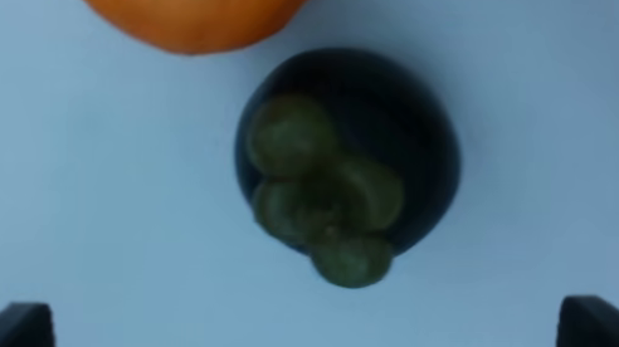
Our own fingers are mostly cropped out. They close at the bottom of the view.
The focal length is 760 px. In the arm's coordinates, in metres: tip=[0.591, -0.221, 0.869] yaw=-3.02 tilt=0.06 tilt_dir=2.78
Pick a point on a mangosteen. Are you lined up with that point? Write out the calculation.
Mangosteen: pixel (347, 161)
Going straight down, the gripper lands at: (283, 145)
Error right in the picture ≈ 0.017 m
Error up in the picture ≈ -0.003 m
Picture right, in the arm's axes = (cos(yaw), sin(yaw)) = (cos(-3.02), sin(-3.02)) = (-0.993, -0.121)
Picture up, in the arm's axes = (-sin(yaw), cos(yaw)) = (0.121, -0.993)
Move = error right × picture right + error up × picture up = 0.017 × (-0.993, -0.121) + (-0.003) × (0.121, -0.993) = (-0.017, 0.001) m
Target = tip + move = (0.591, -0.221) + (-0.017, 0.001) = (0.574, -0.220) m
Distance to move = √((-0.017)² + 0.001²) = 0.017 m
Lined up (within 0.02 m)? 0.017 < 0.02, so yes
